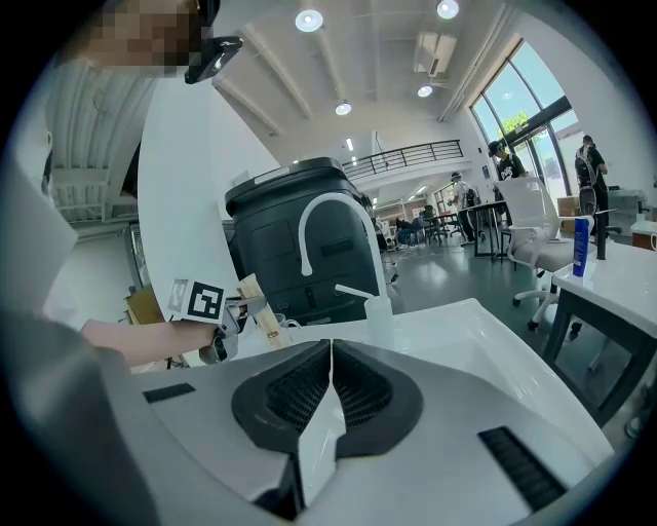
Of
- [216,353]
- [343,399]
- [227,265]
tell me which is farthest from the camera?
[227,265]

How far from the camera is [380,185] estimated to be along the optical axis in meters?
4.913

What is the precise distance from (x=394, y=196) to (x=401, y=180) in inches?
29.37

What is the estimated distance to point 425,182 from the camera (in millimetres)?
4740

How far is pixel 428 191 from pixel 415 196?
614 millimetres

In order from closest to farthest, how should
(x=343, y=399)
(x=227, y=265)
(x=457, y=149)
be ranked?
(x=343, y=399) → (x=227, y=265) → (x=457, y=149)

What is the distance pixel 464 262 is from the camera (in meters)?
1.907

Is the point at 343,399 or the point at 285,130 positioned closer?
the point at 343,399

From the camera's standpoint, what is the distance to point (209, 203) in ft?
1.485

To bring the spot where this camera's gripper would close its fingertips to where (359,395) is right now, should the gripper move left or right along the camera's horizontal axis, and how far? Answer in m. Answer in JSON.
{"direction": "right", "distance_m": 0.022}

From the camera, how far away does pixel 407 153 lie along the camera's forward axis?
4.496 meters

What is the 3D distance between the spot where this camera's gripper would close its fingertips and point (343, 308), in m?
0.493

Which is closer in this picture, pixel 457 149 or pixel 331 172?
pixel 331 172

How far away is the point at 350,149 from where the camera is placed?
4.827m

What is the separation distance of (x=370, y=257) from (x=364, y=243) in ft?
0.189

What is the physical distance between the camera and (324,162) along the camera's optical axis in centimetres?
47.9

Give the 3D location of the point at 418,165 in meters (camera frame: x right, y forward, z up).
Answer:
(2.961, 4.435, 3.310)

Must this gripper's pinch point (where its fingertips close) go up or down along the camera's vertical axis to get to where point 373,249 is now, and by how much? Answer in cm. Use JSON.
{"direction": "up", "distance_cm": 7.6}

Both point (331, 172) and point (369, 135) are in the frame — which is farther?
point (369, 135)

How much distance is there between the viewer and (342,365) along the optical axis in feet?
0.285

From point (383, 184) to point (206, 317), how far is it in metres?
5.790

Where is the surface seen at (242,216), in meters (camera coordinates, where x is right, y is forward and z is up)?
(-0.356, 0.546, 0.179)

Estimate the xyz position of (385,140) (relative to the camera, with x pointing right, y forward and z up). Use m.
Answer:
(1.876, 4.503, 4.322)

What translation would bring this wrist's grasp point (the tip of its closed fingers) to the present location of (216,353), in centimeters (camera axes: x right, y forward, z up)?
(-19.8, 10.1, -11.0)

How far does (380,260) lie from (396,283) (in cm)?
196.7

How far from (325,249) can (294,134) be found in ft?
20.366

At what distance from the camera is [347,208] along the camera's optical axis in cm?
56.6
